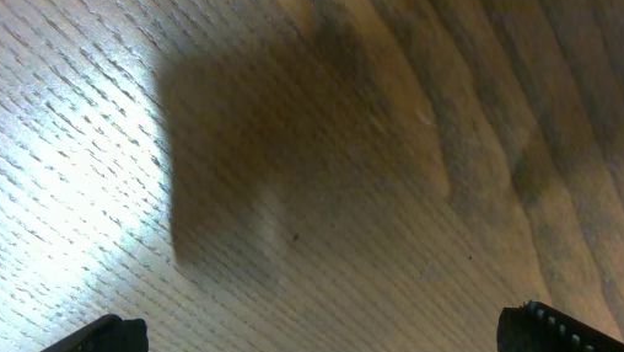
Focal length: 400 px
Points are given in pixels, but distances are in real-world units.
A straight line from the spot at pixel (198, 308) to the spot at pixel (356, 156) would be 6.9 centimetres long.
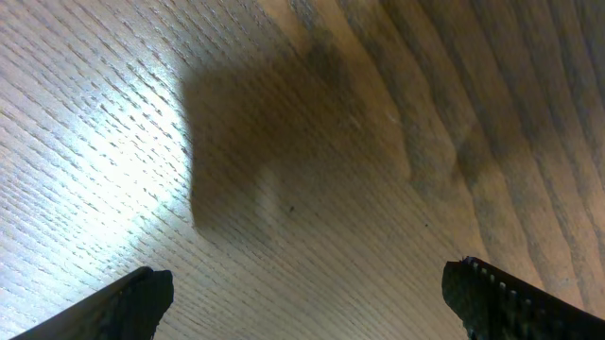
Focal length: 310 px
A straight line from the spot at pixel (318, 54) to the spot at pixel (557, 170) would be 10.7 centimetres long.
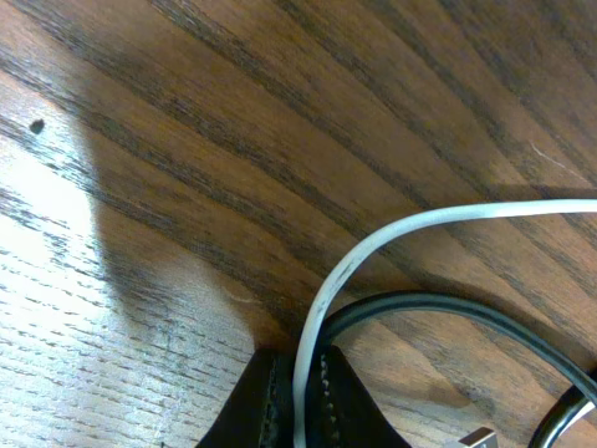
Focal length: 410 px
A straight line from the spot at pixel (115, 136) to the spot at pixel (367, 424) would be 6.1 centimetres long.
